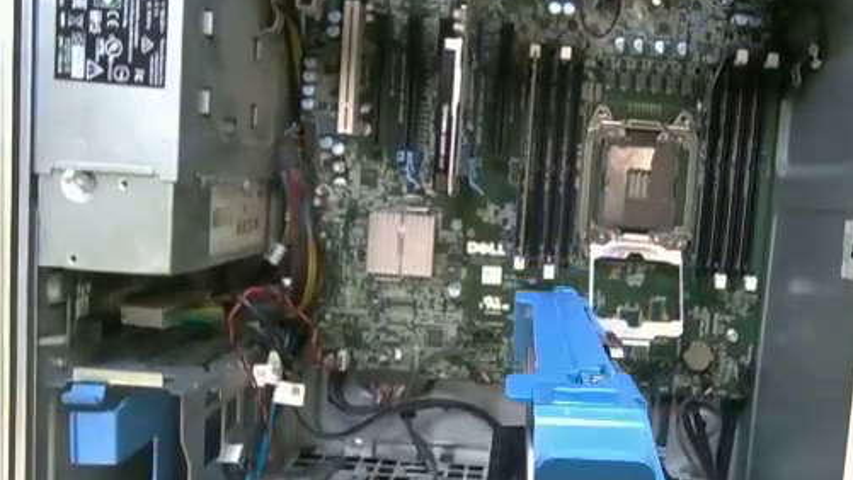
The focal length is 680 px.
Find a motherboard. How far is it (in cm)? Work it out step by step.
Position in the image: (555, 120)
Edge pixels: (316, 149), (772, 172)
Apparent size = √((772 - 316)² + (172 - 149)²) = 457 px
True size ≈ 31.3 cm
Depth = focal length · true size / apparent size = 680 · 31.3 / 457 = 46.6 cm
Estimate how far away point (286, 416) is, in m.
0.448
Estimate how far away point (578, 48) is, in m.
0.453
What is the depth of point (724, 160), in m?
0.465
